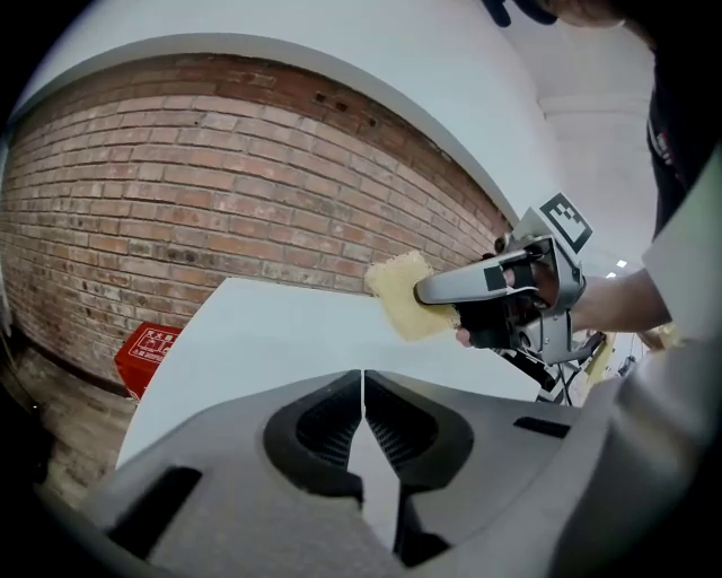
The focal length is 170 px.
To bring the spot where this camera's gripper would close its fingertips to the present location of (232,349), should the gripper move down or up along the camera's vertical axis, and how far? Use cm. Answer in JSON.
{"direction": "down", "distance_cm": 4.2}

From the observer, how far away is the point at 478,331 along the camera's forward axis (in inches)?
6.30

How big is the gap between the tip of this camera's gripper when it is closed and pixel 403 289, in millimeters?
80

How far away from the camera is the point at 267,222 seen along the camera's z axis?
1.493 feet

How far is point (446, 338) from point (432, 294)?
0.438 metres

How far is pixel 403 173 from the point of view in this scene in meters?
0.570

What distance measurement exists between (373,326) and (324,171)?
0.494 metres

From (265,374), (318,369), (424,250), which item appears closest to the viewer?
(265,374)

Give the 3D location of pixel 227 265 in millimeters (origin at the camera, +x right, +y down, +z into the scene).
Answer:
(-414, -68, 442)

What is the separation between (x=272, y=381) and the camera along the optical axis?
197 millimetres

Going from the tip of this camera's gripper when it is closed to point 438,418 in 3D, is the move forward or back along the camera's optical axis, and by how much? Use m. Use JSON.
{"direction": "back", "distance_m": 0.057}

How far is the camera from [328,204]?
0.510m

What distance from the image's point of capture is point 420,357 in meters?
0.362

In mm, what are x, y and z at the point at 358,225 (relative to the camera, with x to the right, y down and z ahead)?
(-14, -220, 575)

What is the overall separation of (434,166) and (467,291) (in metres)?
0.749

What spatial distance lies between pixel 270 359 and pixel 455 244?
916mm

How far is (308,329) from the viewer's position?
346mm

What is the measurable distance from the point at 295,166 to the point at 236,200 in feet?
0.652

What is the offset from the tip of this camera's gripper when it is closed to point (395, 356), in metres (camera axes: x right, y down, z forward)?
(0.062, 0.091, 0.232)

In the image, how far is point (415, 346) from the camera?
1.333 ft

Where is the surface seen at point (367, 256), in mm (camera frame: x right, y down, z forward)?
(19, -117, 631)

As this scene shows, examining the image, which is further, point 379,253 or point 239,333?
point 379,253

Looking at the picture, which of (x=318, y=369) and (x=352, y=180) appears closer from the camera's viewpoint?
(x=318, y=369)

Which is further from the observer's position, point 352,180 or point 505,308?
point 352,180

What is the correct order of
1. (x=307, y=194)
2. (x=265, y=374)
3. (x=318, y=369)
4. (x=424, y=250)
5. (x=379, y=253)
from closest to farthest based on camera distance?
(x=265, y=374) → (x=318, y=369) → (x=307, y=194) → (x=379, y=253) → (x=424, y=250)

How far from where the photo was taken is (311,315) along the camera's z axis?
1.328 ft

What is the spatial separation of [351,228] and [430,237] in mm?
381
